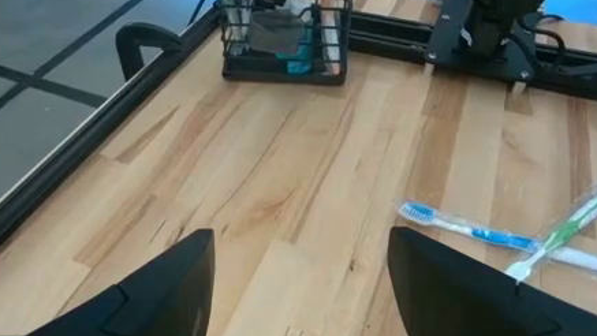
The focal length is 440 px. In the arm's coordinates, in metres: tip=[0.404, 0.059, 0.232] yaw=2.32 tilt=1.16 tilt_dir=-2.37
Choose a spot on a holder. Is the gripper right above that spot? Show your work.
Holder: at (286, 37)
Going straight down, the gripper lands: below the picture
Error right in the picture ≈ 0.005 m
Error up in the picture ≈ 0.393 m
Picture right, in the arm's axes = (cos(yaw), sin(yaw)) = (cos(2.32), sin(2.32)) = (-0.681, 0.732)
Picture up, in the arm's axes = (-sin(yaw), cos(yaw)) = (-0.732, -0.681)
Move = error right × picture right + error up × picture up = 0.005 × (-0.681, 0.732) + 0.393 × (-0.732, -0.681) = (-0.291, -0.264) m
Target = tip + move = (0.404, 0.059) + (-0.291, -0.264) = (0.113, -0.205) m
Length of the move = √((-0.291)² + (-0.264)²) = 0.393 m
Lined up (within 0.02 m)? 0.393 ≥ 0.02, so no
